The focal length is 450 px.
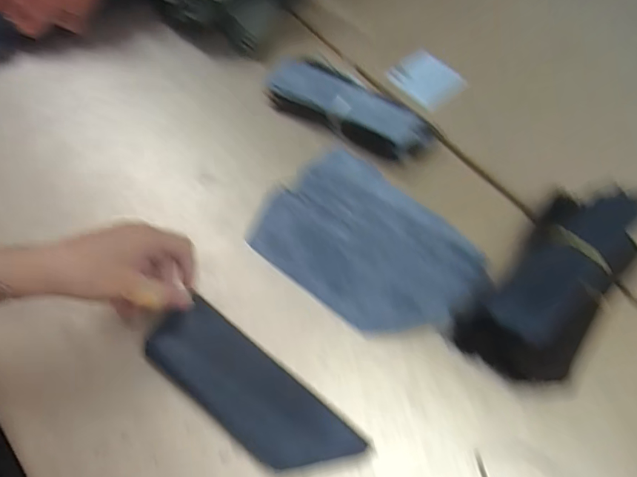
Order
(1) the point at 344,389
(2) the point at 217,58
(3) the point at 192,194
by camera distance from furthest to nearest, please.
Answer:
(2) the point at 217,58
(3) the point at 192,194
(1) the point at 344,389

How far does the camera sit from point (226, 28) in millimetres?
577

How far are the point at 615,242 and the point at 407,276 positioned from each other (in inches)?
7.62

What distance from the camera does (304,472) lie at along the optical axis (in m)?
0.367

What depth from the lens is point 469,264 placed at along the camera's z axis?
1.421 feet

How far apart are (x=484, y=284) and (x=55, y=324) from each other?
39.9 cm

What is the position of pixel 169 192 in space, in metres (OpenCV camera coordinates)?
(-0.161, -0.050, 0.486)

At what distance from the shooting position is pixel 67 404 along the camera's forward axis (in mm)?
380

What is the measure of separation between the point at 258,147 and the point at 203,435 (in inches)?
12.60

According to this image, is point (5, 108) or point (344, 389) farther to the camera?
point (5, 108)

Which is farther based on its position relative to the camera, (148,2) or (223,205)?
(148,2)

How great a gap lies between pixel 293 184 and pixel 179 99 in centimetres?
21.6

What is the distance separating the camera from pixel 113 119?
53.0 centimetres

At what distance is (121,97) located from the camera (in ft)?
1.815

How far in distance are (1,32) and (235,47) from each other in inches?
11.22

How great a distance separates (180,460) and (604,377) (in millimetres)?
372

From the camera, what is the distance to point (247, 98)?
1.876 ft

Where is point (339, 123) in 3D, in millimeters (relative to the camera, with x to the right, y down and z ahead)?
(24, -134, 520)

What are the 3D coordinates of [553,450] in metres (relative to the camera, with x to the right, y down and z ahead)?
(0.202, 0.182, 0.385)

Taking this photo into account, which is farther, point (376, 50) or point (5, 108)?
point (376, 50)

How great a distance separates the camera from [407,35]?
779 millimetres

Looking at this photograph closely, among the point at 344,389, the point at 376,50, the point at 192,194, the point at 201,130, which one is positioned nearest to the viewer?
the point at 344,389

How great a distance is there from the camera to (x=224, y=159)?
1.707 feet
